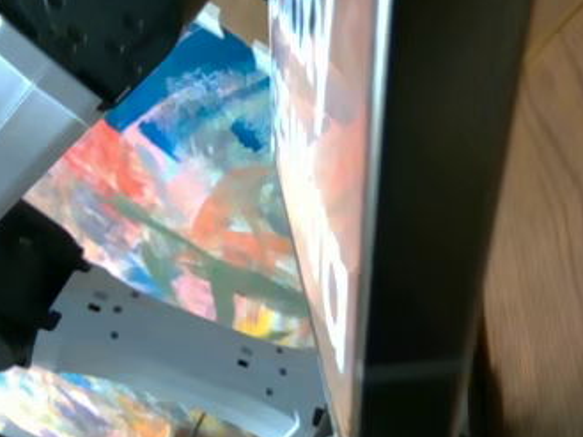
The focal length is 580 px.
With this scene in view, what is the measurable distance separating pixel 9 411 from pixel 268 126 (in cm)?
122.5

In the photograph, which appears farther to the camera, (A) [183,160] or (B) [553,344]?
(A) [183,160]

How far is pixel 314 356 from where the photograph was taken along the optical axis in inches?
17.43

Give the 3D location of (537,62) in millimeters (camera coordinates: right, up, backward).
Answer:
(345, 218, -775)

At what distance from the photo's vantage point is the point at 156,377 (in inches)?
15.20

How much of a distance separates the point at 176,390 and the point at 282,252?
2.515ft

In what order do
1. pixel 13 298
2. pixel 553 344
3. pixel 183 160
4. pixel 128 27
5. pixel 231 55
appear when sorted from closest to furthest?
pixel 128 27 < pixel 13 298 < pixel 553 344 < pixel 231 55 < pixel 183 160

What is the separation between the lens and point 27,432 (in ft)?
5.633

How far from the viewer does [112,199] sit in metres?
1.143

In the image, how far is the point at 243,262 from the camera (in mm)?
1195

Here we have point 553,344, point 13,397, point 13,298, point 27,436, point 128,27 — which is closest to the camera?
point 128,27

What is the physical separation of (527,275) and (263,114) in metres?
0.547

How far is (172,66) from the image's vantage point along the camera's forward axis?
3.091 feet

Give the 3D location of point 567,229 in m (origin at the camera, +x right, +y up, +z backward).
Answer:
(0.270, -0.010, -0.533)

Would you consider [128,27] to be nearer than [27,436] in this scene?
Yes

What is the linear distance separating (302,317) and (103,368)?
903 millimetres

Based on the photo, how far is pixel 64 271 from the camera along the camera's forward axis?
39.4 cm

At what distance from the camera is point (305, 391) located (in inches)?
16.55

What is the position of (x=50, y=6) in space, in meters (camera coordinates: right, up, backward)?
(-0.085, 0.076, -0.217)

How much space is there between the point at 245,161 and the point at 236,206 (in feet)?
0.352

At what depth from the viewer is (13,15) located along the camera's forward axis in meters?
0.230

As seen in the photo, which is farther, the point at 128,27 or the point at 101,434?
the point at 101,434

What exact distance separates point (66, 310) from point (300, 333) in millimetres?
962
